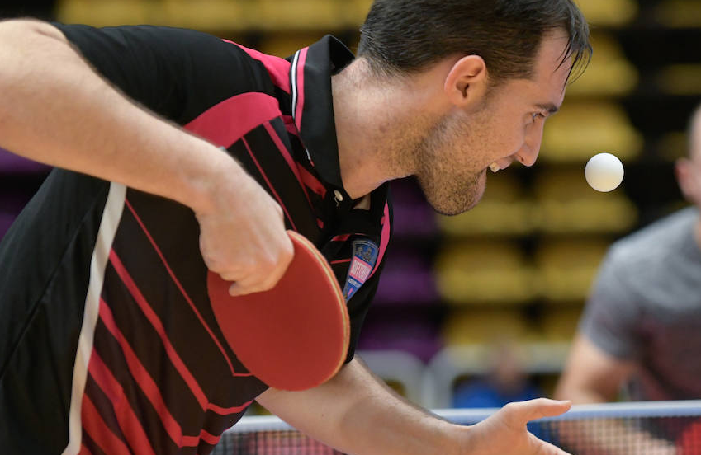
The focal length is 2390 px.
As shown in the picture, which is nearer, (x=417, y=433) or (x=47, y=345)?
(x=47, y=345)

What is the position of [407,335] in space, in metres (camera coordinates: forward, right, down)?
(17.94, 0.43, 0.81)

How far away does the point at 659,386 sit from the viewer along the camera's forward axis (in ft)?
28.4

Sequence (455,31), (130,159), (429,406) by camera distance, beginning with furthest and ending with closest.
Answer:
(429,406) → (455,31) → (130,159)

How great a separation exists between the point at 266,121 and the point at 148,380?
493 mm

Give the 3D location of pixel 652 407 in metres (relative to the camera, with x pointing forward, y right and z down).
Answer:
(6.13, 0.78, 0.46)

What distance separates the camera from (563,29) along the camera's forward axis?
168 inches

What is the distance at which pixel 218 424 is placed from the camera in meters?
4.19

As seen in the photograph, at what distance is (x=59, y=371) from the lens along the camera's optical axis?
3.70 m

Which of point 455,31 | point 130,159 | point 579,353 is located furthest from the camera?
point 579,353

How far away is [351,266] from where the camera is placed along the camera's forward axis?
4.42 metres

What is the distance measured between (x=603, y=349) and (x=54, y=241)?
484cm

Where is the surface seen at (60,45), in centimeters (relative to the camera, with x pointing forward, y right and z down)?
(340, -41, -26)

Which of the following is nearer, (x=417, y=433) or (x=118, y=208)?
(x=118, y=208)

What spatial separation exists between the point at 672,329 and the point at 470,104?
13.7 feet

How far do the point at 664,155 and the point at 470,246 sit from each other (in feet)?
5.40

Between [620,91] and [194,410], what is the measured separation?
14.6 metres

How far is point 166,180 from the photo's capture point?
3305 millimetres

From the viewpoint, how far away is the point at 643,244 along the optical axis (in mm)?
8650

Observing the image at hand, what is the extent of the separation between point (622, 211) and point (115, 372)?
1472cm

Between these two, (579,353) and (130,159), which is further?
(579,353)

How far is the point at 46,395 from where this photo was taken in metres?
3.69

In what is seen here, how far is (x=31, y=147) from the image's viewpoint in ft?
10.7
